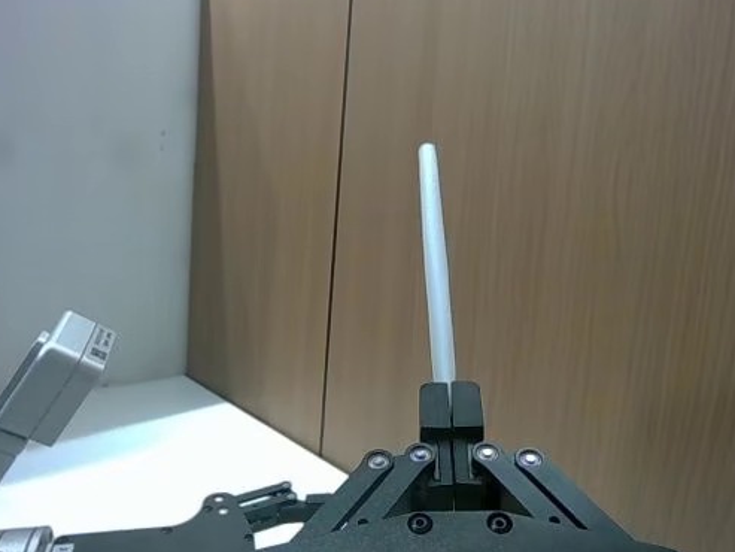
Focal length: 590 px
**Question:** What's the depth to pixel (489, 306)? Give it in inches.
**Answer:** That's 20.3 inches.

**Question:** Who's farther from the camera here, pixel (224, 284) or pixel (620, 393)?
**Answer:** That's pixel (224, 284).

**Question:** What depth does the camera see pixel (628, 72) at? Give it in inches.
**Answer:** That's 16.3 inches.

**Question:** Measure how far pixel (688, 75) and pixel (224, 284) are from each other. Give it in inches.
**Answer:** Best guess: 26.7 inches.

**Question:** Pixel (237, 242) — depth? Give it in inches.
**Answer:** The camera is 33.4 inches from pixel (237, 242).

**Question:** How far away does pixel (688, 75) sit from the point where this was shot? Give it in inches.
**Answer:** About 15.1 inches.

